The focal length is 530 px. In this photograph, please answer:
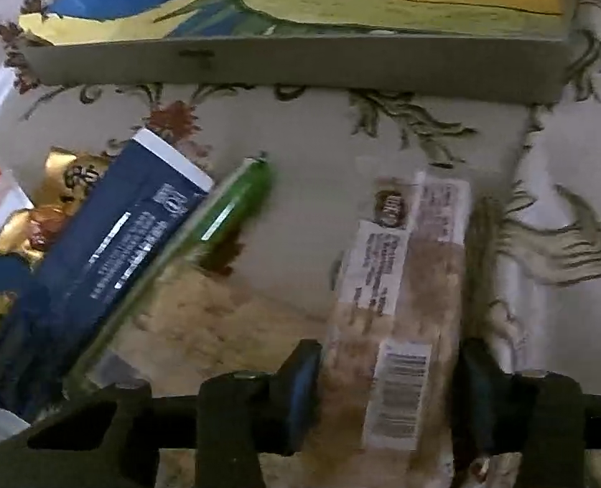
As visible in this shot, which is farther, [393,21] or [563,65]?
[393,21]

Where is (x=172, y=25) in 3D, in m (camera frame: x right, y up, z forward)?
(-0.094, 0.150, 0.348)

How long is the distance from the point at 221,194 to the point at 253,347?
0.08 meters

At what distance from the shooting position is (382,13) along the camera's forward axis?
0.29 metres

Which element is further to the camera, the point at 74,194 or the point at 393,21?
the point at 393,21

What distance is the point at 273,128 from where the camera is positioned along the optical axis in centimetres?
26.6

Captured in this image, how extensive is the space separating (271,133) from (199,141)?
4.3cm

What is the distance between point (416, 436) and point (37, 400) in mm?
161

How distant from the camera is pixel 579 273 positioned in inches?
6.10

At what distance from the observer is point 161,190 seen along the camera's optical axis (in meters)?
0.24

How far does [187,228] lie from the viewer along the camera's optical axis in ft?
0.76

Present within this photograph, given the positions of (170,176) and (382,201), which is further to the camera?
(170,176)

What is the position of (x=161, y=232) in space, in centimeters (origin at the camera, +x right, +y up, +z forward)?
(-6.1, 0.5, 23.1)

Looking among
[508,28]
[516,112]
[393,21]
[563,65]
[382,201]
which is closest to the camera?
[382,201]

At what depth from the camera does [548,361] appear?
0.14 m

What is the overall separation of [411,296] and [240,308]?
0.08m

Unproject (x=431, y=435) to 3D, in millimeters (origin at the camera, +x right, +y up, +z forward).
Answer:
(29, -45, 116)

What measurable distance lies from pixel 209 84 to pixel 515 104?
0.17m

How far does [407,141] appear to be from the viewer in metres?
0.24

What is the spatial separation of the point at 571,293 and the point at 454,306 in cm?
5.0

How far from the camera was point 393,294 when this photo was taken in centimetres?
13.7

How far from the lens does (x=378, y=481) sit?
11.4cm

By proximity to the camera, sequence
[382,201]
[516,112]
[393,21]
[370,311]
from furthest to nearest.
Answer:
[393,21], [516,112], [382,201], [370,311]
